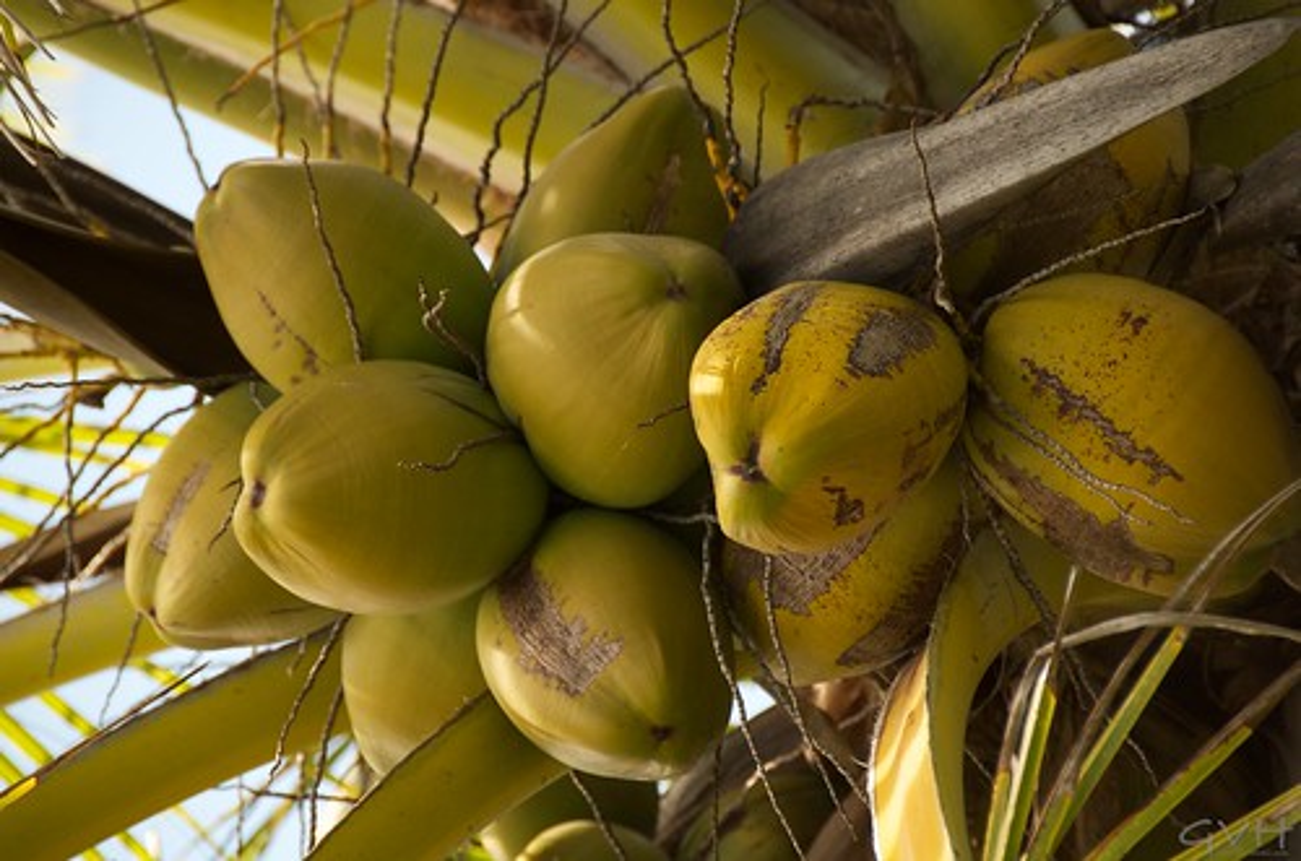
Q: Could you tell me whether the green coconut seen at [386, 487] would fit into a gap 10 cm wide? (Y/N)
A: N
